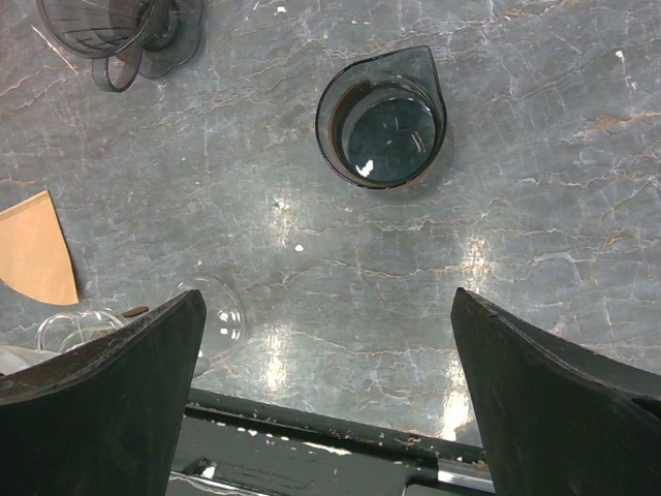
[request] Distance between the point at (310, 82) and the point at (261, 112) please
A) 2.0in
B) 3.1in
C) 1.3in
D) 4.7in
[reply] A
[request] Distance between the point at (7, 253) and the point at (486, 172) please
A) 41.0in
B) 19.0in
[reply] B
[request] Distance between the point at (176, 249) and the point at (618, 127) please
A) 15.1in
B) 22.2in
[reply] A
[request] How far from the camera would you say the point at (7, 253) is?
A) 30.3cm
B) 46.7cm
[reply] B
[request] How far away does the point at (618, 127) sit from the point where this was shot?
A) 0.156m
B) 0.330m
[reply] B
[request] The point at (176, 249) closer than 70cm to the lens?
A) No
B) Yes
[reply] B
